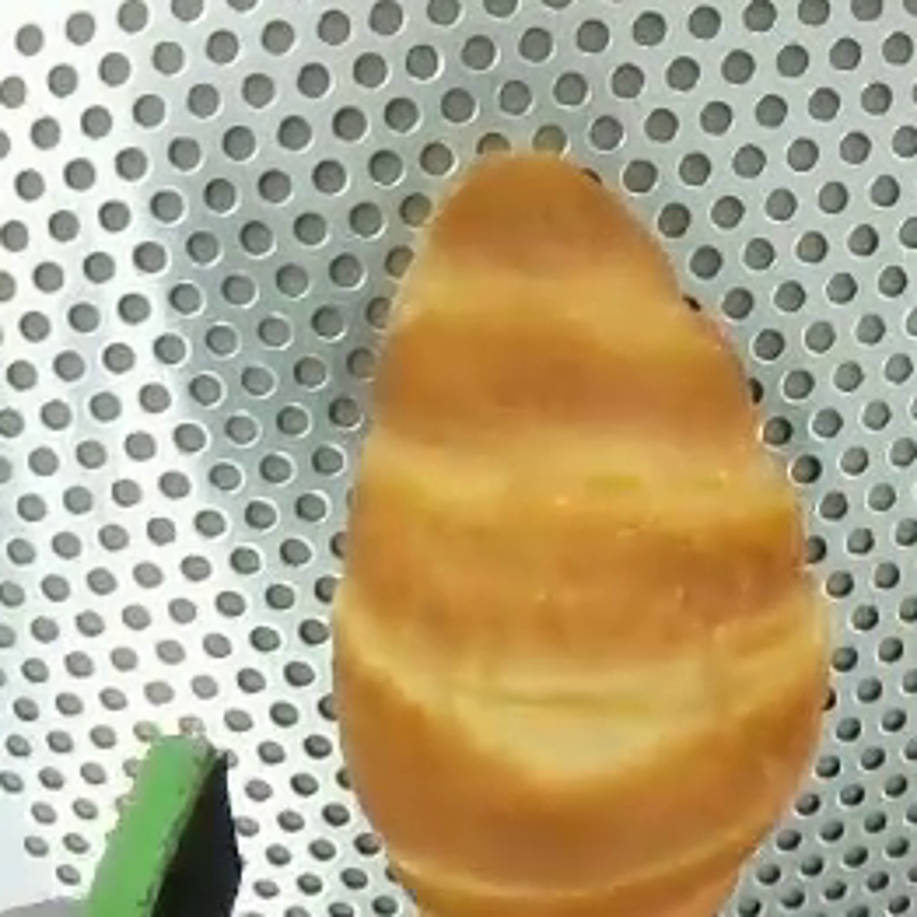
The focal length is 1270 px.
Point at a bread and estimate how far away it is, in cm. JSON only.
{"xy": [579, 610], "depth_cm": 14.9}
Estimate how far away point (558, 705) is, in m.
0.149
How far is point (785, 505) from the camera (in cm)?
16.6
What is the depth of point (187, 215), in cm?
17.5
